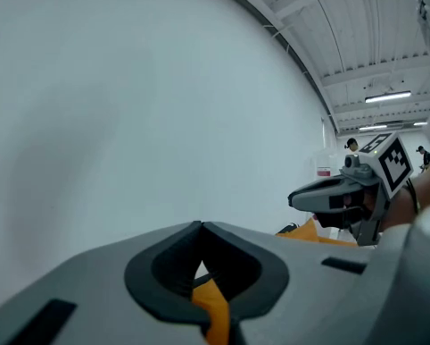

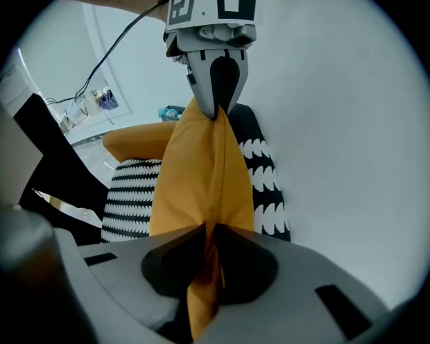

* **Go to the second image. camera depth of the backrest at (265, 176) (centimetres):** 16.6
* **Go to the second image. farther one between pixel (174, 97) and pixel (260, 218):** pixel (174, 97)
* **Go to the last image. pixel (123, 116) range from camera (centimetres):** 91.2
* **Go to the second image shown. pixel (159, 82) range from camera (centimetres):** 69.8
